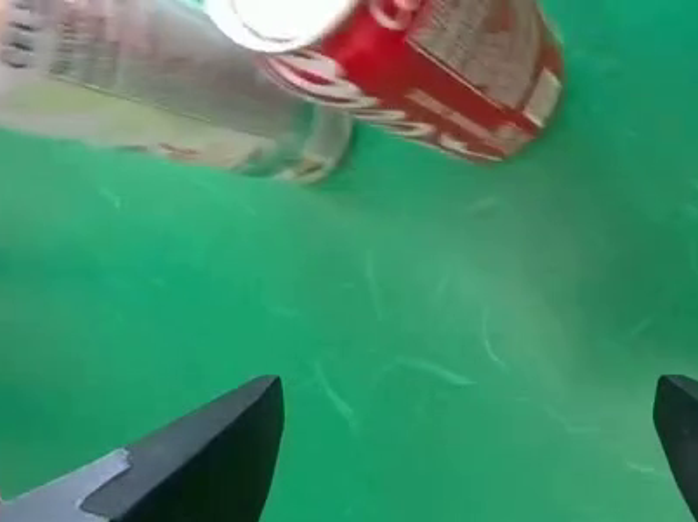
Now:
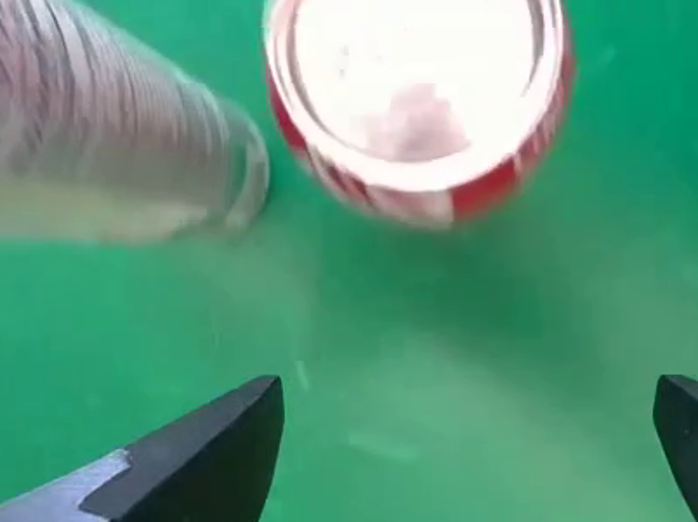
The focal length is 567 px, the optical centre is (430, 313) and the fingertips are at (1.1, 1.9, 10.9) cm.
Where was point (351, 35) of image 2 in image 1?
out of view
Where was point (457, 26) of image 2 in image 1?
out of view
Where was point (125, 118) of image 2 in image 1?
[157, 46]
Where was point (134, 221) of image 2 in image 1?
[197, 141]
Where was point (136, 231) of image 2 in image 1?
[203, 151]
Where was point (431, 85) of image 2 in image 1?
out of view
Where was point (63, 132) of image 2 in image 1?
[92, 47]
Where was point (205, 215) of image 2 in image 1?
[276, 148]
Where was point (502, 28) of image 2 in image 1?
out of view
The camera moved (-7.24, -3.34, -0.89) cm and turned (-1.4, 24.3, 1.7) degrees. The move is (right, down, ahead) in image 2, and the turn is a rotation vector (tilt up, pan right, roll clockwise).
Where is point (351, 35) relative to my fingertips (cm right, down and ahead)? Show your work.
In image 1: out of view, so can't triangulate
Depth ≈ 10.9 cm
Right of the camera = (x - centre x) · depth / focal length = (351 - 430) · 10.9 / 567 = -1.5 cm
Down from the camera = (y - centre y) · depth / focal length = (35 - 313) · 10.9 / 567 = -5.3 cm
Offset = (right, down, depth) - fingertips = (-1.5, -5.3, 10.9) - (1.1, 1.9, 10.9) = (-2.6, -7.2, 0.0) cm
Would the fingertips close on that exact spot? no
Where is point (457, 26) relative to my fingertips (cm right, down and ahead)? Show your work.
In image 1: out of view, so can't triangulate
Depth ≈ 10.6 cm
Right of the camera = (x - centre x) · depth / focal length = (457 - 430) · 10.6 / 567 = 0.5 cm
Down from the camera = (y - centre y) · depth / focal length = (26 - 313) · 10.6 / 567 = -5.4 cm
Offset = (right, down, depth) - fingertips = (0.5, -5.4, 10.6) - (1.1, 1.9, 10.9) = (-0.6, -7.3, -0.3) cm
Would the fingertips close on that exact spot? no
